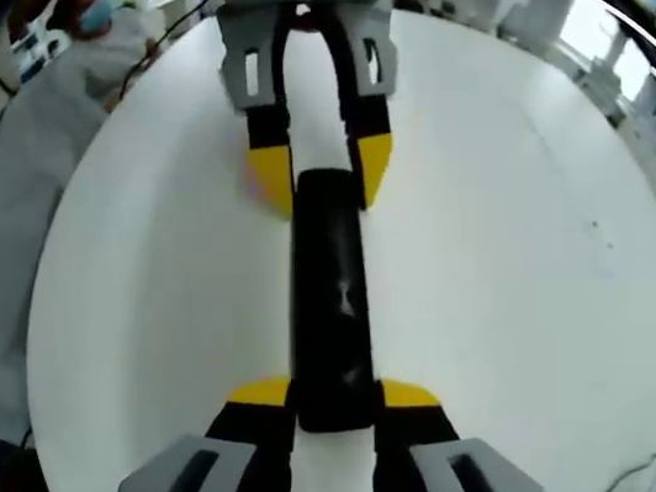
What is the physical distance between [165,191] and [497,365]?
0.855 feet

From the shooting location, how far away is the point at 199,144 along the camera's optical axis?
0.634 ft

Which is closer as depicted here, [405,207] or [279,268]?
[279,268]

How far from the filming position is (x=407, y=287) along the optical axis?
0.471 ft

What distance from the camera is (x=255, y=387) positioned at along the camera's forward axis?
85mm

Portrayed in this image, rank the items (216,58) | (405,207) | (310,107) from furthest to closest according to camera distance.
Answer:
(216,58) → (310,107) → (405,207)

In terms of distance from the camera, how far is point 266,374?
12.1 centimetres

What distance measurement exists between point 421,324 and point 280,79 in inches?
6.04

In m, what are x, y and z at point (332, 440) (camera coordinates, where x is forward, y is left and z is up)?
(0.106, -0.002, -0.099)

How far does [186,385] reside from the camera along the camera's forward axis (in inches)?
4.52

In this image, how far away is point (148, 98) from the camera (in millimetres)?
243

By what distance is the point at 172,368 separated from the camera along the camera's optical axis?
118mm

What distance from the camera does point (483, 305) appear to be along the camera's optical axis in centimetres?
13.9

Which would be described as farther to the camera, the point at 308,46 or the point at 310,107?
the point at 308,46

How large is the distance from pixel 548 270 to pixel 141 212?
319 millimetres

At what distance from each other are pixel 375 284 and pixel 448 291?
1.79 inches

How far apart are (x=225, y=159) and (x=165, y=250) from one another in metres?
0.083

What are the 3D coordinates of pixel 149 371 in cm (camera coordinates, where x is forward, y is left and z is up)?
(11.5, 10.7, -7.4)

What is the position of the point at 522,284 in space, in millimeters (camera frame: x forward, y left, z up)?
(145, -136, -26)

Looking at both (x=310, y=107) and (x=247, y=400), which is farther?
(x=310, y=107)

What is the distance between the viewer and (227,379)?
119 millimetres

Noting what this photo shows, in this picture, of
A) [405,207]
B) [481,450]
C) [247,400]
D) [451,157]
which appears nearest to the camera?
[481,450]

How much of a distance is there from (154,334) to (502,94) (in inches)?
18.56
